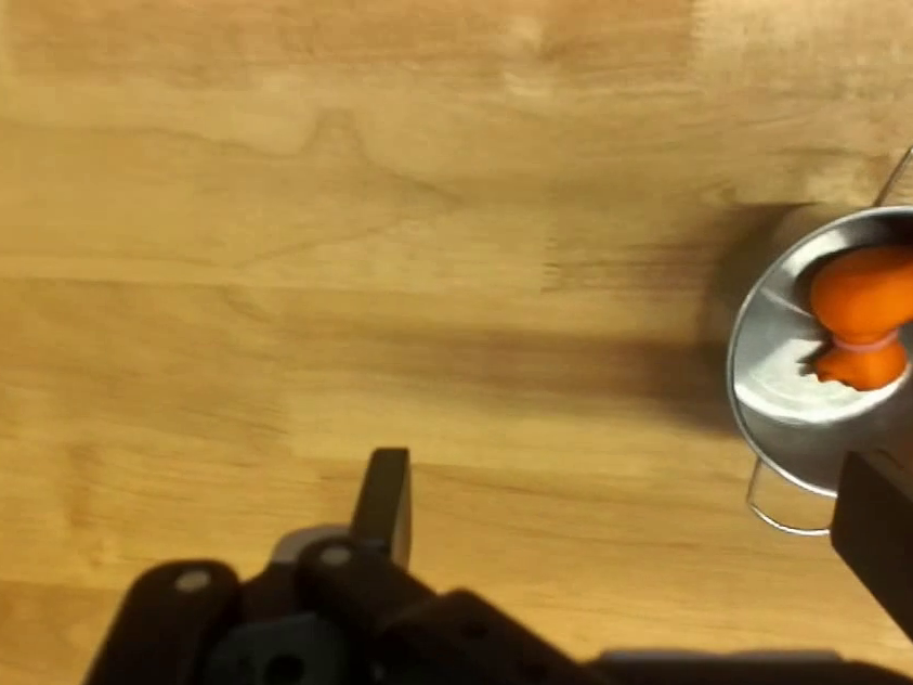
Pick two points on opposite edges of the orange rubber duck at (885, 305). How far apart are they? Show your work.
Physical size ≈ 5.2 cm
Endpoints: (884, 245), (888, 384)
Apparent size = √((888 − 884)² + (384 − 245)²) = 139 px
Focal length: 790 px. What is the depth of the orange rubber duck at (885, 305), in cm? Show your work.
Distance from the camera = focal length × physical size ÷ apparent size = 790 × 5.2 ÷ 139 = 29.6 cm
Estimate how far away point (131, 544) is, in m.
0.39
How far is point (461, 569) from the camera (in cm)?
36.9
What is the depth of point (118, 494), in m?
0.38
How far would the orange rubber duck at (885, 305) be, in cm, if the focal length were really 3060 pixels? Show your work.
Distance from the camera = focal length × physical size ÷ apparent size = 3060 × 5.2 ÷ 139 = 114.5 cm
